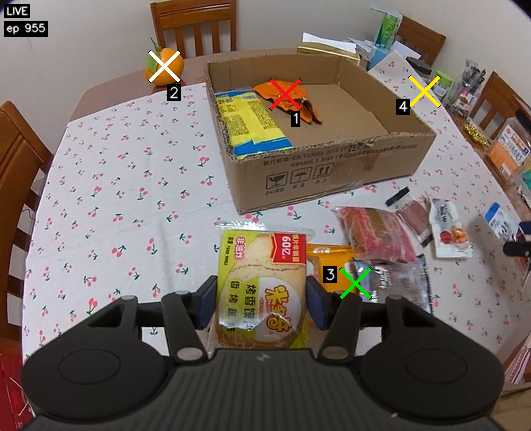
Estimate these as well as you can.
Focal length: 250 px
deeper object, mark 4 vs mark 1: Mark 4
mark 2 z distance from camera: 37.0 centimeters
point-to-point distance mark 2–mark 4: 54.8 centimeters
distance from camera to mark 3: 19.0 centimeters
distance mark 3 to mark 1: 28.3 centimeters
